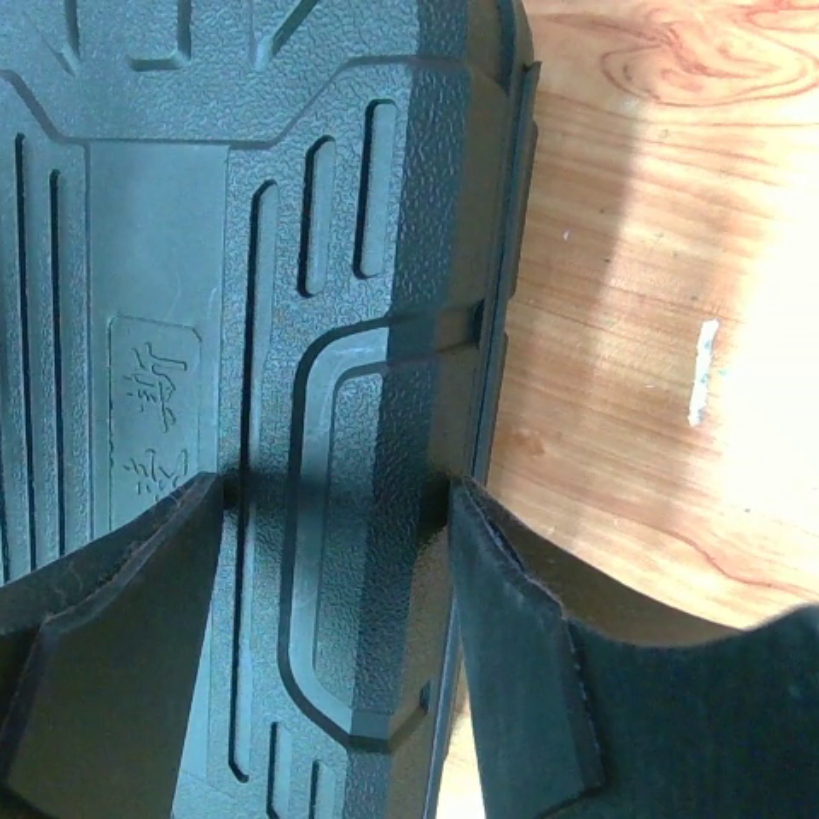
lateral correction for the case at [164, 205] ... left
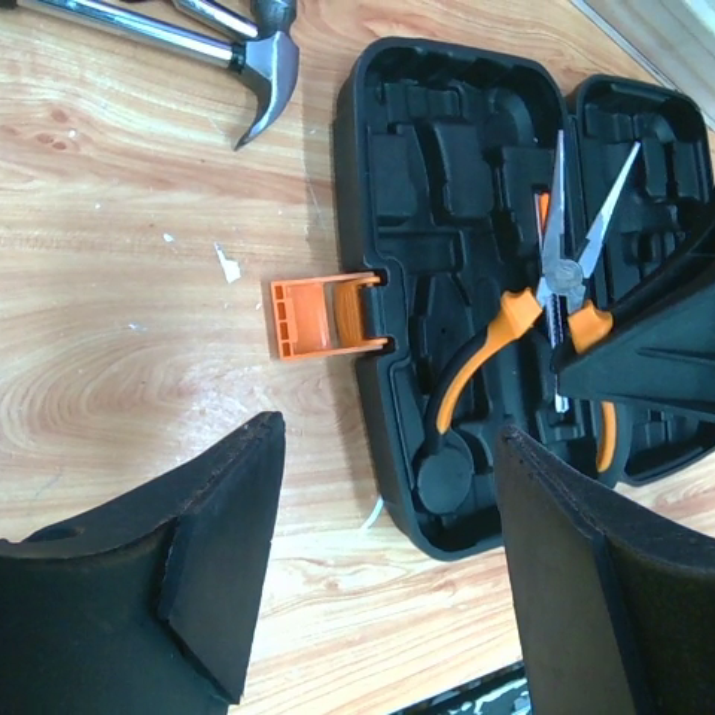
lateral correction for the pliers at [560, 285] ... right
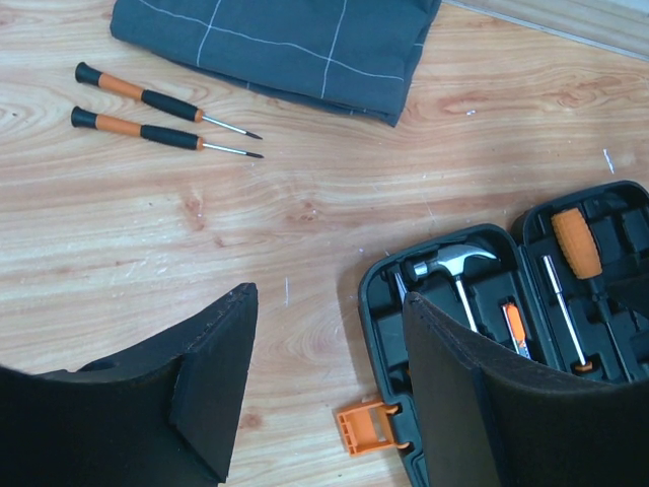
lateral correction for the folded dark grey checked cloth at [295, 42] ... left
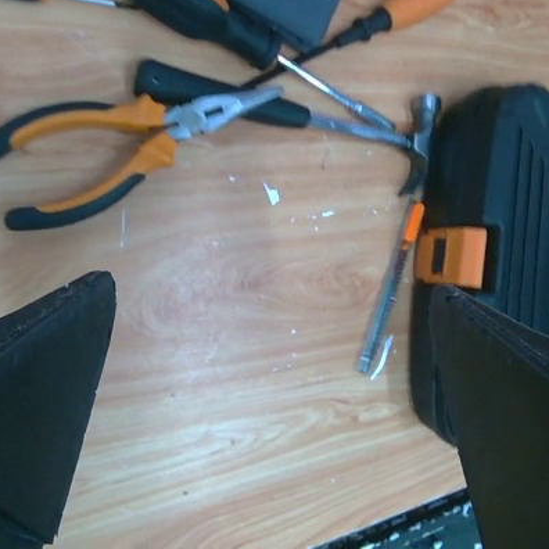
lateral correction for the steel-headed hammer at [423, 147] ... right
